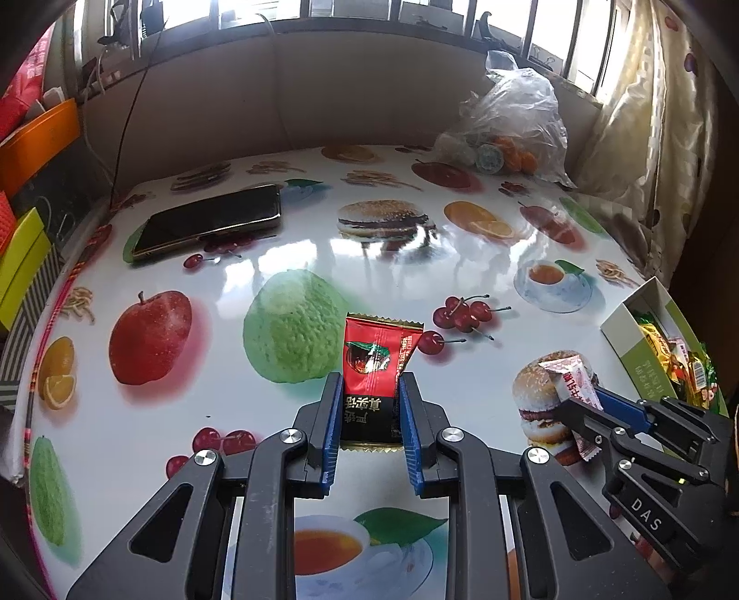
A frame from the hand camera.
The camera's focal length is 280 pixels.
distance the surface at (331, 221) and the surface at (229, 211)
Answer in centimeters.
10.4 cm
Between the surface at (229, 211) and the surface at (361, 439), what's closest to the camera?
the surface at (361, 439)
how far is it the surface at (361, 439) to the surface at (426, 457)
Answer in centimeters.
4.3 cm
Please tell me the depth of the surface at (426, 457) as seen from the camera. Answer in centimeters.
7.2 cm
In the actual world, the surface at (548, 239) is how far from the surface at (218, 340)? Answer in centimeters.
34.2 cm
